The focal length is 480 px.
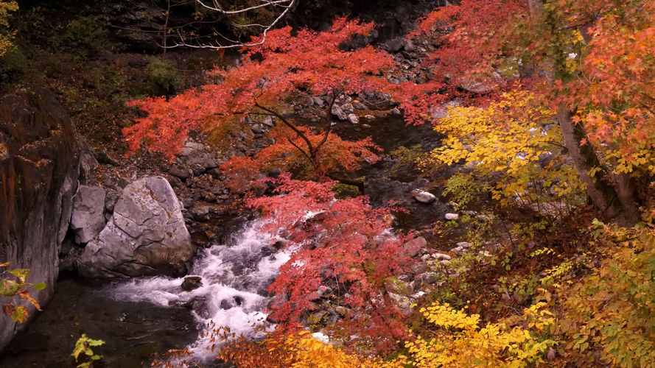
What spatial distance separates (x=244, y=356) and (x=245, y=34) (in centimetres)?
1697

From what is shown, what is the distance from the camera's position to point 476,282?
753cm

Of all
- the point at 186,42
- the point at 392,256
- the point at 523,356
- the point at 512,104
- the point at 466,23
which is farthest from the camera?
the point at 186,42

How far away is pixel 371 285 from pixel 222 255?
6191 millimetres

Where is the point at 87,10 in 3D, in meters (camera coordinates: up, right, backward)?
(6.99, -9.68, -19.38)

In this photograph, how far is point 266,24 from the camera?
830 inches

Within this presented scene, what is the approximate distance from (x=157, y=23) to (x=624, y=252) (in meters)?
19.8

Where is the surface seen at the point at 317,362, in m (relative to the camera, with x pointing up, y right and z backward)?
(-1.72, -0.09, -4.62)

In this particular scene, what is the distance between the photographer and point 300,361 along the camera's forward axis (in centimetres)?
518

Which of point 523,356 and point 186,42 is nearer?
point 523,356

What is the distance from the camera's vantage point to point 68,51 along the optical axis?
1794 cm

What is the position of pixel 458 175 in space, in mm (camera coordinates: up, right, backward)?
(182, 2818, -10336)

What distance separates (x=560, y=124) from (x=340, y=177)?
6.29 meters

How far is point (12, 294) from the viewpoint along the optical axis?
280 cm

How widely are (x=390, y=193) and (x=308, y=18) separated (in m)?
14.4

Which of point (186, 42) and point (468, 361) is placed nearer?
point (468, 361)

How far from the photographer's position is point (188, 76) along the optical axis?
19250 mm

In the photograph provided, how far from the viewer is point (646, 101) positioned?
4.75 meters

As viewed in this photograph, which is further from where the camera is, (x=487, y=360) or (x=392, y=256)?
(x=392, y=256)

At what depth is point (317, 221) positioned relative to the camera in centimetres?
719

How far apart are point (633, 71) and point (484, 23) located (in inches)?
347

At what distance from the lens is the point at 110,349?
8930 mm

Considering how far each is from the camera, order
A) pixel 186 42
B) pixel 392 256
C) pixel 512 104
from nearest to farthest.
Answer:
1. pixel 392 256
2. pixel 512 104
3. pixel 186 42
